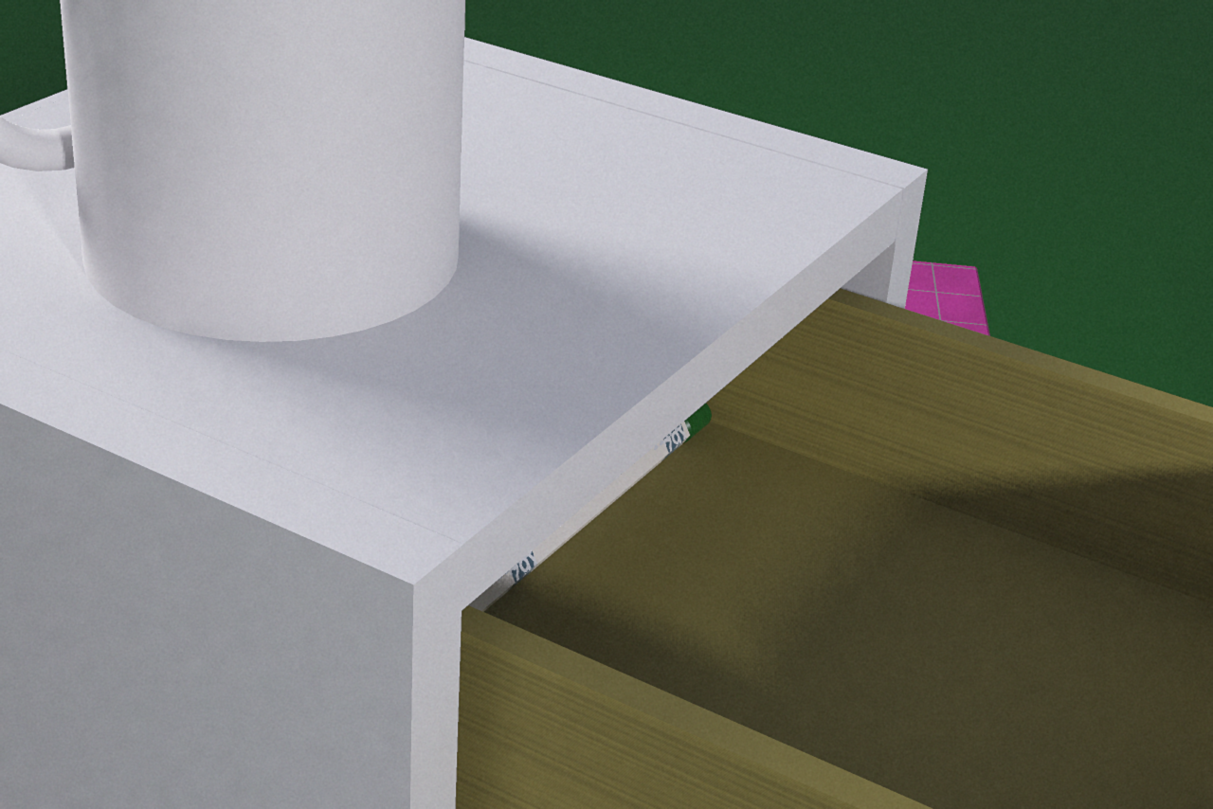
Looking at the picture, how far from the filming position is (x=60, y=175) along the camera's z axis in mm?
491

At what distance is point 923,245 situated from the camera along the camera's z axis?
3.309 meters

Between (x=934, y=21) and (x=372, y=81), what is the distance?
4.089 metres

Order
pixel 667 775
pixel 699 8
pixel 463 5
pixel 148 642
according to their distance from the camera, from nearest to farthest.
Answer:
pixel 667 775 → pixel 148 642 → pixel 463 5 → pixel 699 8

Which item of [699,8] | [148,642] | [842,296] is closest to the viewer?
[148,642]

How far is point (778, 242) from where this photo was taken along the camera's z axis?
48.5 centimetres

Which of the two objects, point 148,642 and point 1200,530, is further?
point 1200,530

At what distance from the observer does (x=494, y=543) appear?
1.226ft

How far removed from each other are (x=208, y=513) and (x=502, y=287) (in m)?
0.109

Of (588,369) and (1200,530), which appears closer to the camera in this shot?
(588,369)

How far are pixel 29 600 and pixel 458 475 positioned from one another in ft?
0.353

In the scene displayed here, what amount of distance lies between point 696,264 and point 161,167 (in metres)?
0.135

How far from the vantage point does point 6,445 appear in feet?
1.309

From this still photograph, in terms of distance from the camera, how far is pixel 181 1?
1.262 feet

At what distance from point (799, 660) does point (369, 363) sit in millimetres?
134

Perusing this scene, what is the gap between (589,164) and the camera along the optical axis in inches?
20.45

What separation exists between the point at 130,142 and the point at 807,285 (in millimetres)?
171

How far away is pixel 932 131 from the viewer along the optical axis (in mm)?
3763

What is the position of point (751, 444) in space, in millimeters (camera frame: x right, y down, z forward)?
(43, 12, 555)

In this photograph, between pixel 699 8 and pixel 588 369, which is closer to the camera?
pixel 588 369

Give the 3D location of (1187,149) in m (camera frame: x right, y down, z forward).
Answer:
(1.155, -0.508, 3.768)

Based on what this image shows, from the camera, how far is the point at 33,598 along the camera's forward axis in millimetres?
418

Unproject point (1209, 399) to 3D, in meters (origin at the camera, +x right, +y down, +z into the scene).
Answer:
(0.925, -0.008, 2.907)
